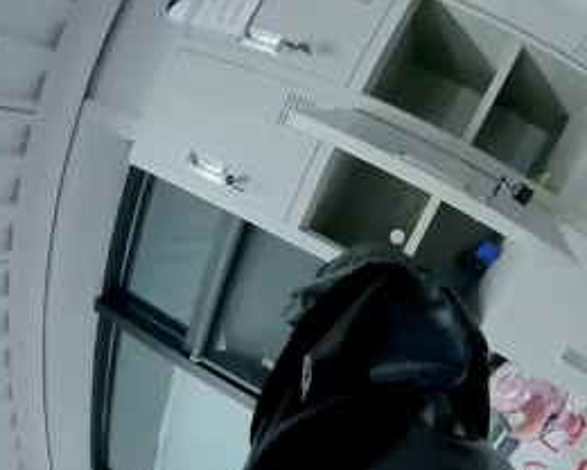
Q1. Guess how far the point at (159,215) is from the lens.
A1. 183.7 cm

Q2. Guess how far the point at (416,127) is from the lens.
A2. 59.8 cm

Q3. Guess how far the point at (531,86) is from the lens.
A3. 68.2 cm

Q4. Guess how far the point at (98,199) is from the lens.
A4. 171.8 cm

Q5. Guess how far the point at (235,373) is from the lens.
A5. 159.6 cm

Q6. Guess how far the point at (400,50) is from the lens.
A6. 72.0 cm

